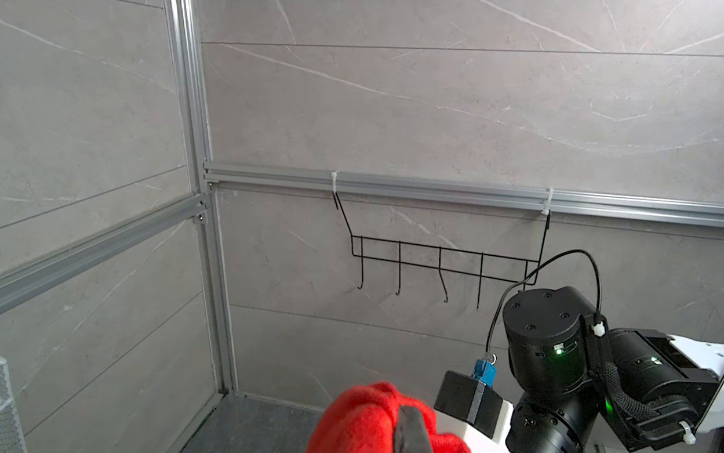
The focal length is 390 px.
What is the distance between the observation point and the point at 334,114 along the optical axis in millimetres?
685

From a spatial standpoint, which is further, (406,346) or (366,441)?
(406,346)

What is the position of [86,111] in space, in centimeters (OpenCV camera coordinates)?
(-37.9, -15.0, 56.5)

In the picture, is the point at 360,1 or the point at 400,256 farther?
the point at 400,256

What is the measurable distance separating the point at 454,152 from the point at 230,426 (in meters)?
0.67

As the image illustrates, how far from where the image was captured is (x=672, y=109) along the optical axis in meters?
0.53

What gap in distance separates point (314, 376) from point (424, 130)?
1.872 ft

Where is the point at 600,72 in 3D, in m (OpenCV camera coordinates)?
(0.356, -0.215, 0.545)

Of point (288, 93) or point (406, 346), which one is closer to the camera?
point (288, 93)

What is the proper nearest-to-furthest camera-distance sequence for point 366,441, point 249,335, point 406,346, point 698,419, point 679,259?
point 366,441 < point 698,419 < point 679,259 < point 406,346 < point 249,335

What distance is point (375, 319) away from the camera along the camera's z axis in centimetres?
80.3

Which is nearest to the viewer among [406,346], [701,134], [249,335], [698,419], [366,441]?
[366,441]

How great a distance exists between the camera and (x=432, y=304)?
753 mm

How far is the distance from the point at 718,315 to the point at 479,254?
15.73 inches

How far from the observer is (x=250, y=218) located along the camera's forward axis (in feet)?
2.64

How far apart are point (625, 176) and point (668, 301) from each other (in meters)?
0.22

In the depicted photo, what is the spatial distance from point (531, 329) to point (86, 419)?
2.170ft

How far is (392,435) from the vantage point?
0.08m

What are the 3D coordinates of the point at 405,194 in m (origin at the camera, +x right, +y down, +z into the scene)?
(0.078, -0.054, 0.670)

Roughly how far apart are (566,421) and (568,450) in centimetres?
1.8

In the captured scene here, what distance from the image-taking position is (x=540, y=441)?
0.923 ft

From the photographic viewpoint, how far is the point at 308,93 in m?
0.69

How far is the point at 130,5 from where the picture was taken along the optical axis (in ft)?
1.99
